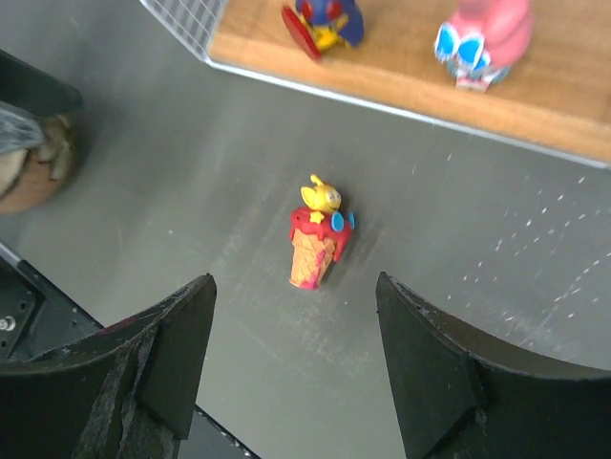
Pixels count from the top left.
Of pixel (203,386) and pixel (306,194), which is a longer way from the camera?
Pixel (203,386).

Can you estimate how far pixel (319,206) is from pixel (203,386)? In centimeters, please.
17.0 centimeters.

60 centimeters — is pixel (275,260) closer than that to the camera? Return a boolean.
True

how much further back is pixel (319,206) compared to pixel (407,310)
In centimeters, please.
13.0 centimeters.

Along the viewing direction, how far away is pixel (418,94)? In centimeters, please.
24.5 centimeters.

